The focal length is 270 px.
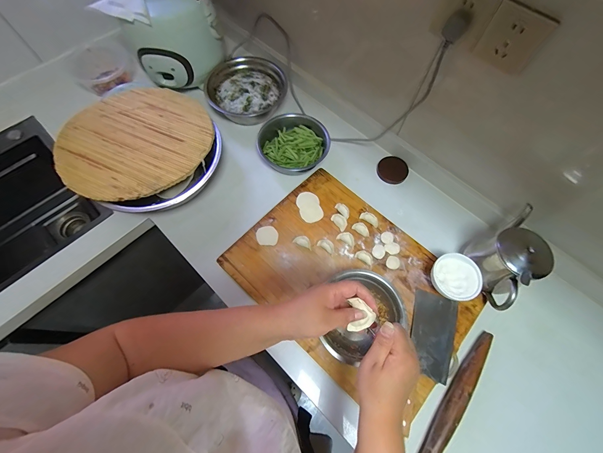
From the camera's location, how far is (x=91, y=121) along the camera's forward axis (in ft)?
2.20

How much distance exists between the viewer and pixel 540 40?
417mm

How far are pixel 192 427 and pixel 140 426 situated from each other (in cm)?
4.8

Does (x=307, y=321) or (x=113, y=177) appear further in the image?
(x=113, y=177)

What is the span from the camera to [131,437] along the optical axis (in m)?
0.21

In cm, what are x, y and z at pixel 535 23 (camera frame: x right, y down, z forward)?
(34.6, -29.9, 40.5)

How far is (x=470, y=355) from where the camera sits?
22.32 inches

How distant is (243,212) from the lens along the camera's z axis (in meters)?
0.69

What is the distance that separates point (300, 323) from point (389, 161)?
1.895ft

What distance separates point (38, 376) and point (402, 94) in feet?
3.21

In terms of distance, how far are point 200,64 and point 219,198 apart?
1.311ft

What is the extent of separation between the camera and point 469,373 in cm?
54.2

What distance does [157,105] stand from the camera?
0.69m

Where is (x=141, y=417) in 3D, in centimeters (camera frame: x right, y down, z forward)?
(-12.8, 15.3, 22.0)

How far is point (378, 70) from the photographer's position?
878mm

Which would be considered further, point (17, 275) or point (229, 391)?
point (17, 275)

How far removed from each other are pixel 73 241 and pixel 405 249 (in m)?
0.78

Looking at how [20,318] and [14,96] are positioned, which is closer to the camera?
[20,318]

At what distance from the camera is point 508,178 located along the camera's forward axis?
0.81 metres

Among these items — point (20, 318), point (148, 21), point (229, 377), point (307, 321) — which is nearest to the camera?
point (307, 321)

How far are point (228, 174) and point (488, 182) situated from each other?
77.3cm

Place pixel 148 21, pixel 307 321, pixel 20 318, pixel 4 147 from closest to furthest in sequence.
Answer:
pixel 307 321 < pixel 20 318 < pixel 148 21 < pixel 4 147

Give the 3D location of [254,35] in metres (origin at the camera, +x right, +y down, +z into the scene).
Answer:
(-0.145, -0.592, 0.849)
